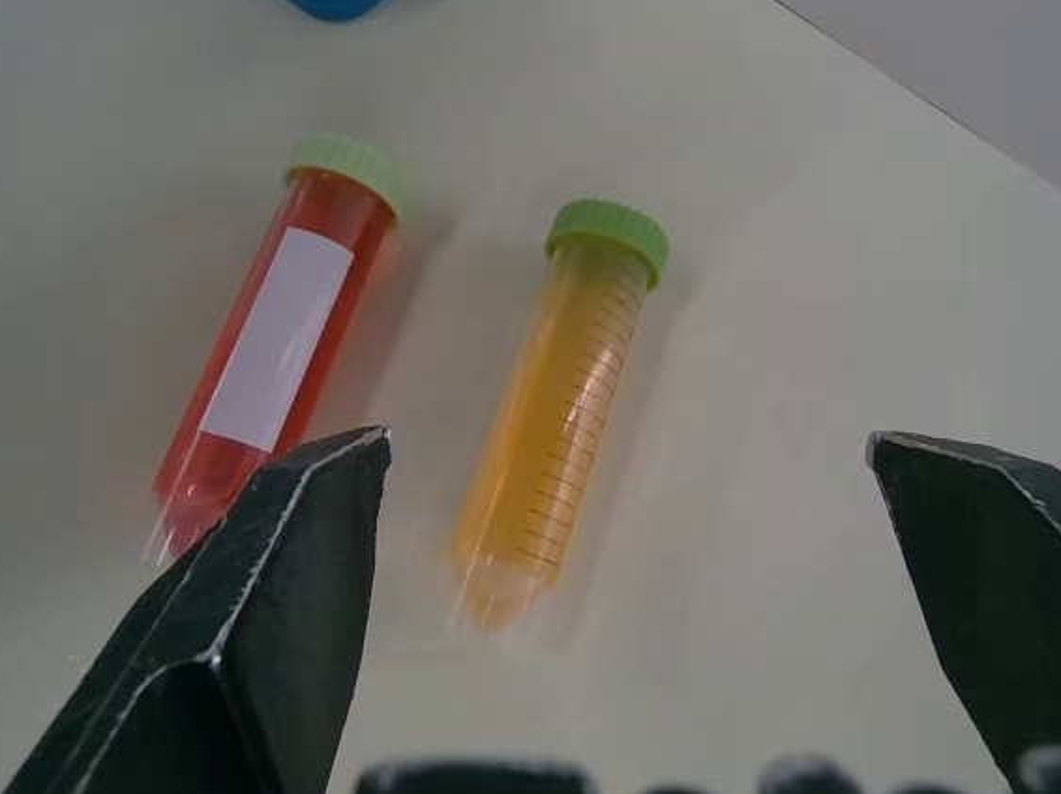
Looking at the picture, what's the actual width of the yellow tube, in cm? Number only.
=> 2.6
I need the length of the yellow tube. Give it in cm. Number only.
=> 11.4
